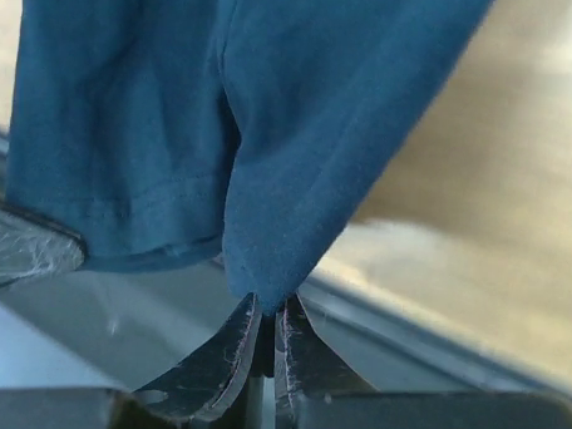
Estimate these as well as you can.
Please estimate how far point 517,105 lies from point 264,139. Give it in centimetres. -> 9
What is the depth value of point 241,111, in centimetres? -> 19
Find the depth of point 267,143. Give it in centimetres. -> 19
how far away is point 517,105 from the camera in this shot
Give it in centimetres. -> 18
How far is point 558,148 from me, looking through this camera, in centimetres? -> 18
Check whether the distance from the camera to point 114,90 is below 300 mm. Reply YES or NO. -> YES
